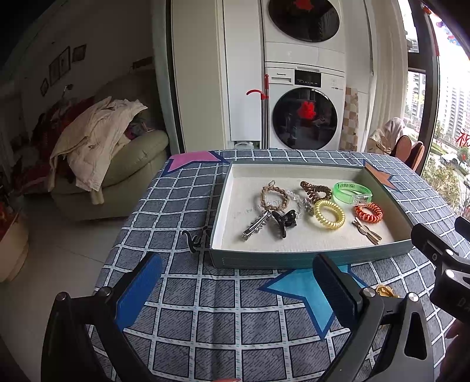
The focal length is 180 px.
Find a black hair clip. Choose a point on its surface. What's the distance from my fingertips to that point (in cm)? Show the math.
Where the fingertips would meet: at (236, 248), depth ≈ 13.1 cm
Black hair clip: at (284, 220), depth ≈ 22.9 cm
Ahead = object depth − fingertip depth = 22.9 − 13.1 = 9.8 cm
Right of the fingertips ≈ 6.2 cm
Down from the fingertips ≈ -0.9 cm
Distance = √(ahead² + right² + down²) = √(9.8² + 6.2² + (-0.9)²) = 11.6 cm
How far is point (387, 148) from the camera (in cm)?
77.8
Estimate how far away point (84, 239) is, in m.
0.910
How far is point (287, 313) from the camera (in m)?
0.149
